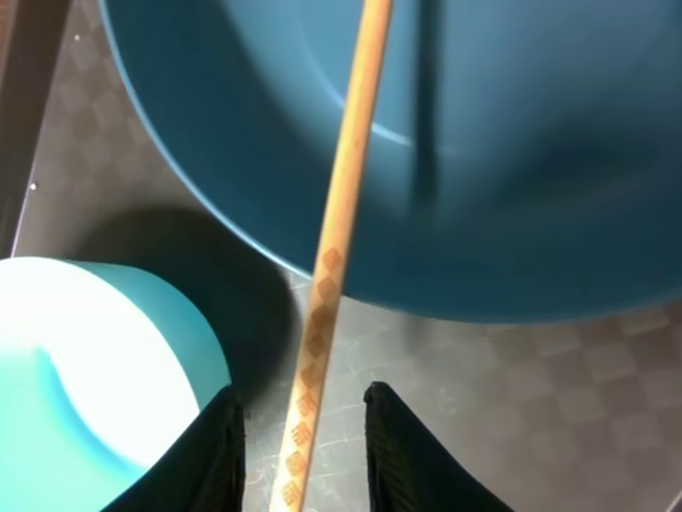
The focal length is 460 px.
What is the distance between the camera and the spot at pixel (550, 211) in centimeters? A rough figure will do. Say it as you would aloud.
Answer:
fourteen centimetres
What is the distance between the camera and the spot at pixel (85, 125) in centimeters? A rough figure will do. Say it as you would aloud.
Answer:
eighteen centimetres
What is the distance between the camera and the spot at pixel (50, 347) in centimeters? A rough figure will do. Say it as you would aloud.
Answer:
twenty centimetres
